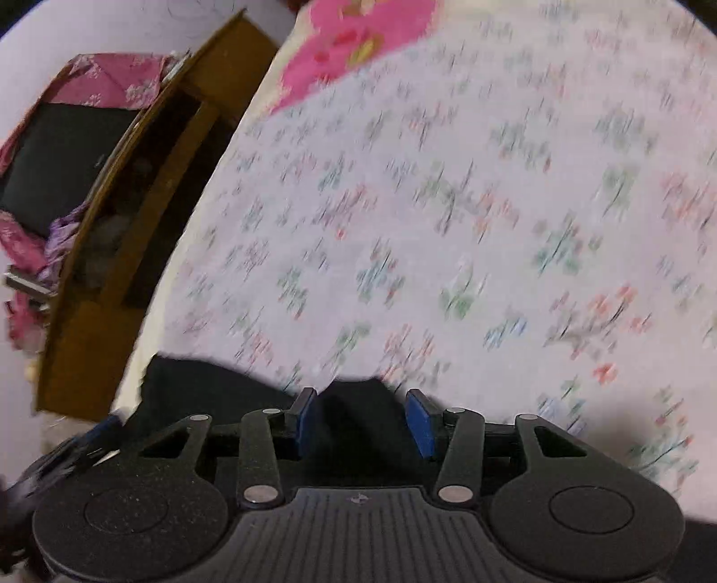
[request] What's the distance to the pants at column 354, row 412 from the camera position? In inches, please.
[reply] Approx. 6.4 in
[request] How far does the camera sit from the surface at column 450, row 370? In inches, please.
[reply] Approx. 6.8 in
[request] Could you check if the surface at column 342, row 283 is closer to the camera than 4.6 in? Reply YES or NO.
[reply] NO
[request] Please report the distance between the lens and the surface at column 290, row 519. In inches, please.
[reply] Approx. 1.9 in
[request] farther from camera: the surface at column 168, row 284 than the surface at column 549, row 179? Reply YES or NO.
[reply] YES
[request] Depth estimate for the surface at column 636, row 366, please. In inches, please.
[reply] Approx. 4.6 in
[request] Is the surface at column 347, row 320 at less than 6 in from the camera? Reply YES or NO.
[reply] NO
